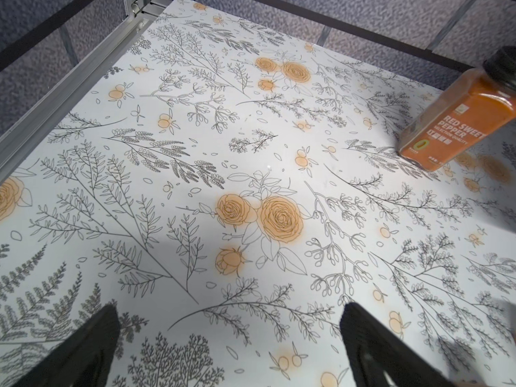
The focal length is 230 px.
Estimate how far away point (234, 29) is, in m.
0.33
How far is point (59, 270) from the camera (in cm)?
14.8
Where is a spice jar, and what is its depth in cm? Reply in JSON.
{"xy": [463, 118], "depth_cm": 20.2}
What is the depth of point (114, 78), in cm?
24.1
